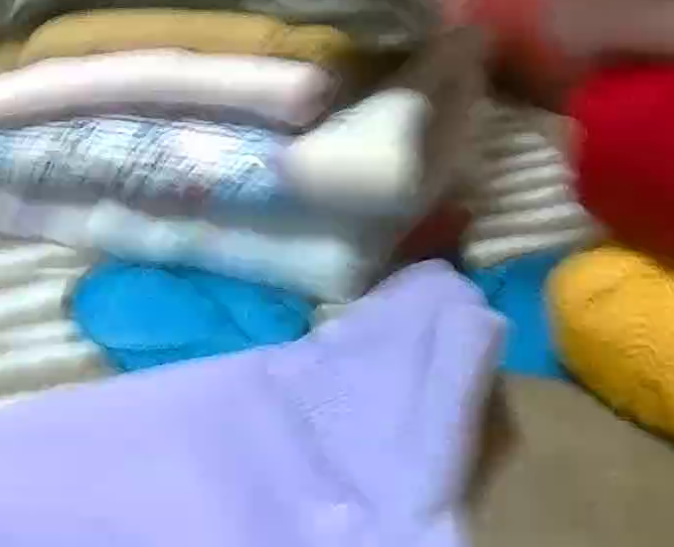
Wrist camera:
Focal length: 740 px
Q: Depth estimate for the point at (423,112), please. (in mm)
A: 240 millimetres
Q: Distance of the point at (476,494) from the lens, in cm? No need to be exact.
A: 17 centimetres
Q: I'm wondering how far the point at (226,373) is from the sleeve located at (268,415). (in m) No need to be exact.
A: 0.02 metres
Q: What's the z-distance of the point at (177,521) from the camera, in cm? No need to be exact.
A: 14 centimetres
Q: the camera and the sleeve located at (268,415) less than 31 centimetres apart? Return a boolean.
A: true
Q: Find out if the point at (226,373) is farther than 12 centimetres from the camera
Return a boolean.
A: true
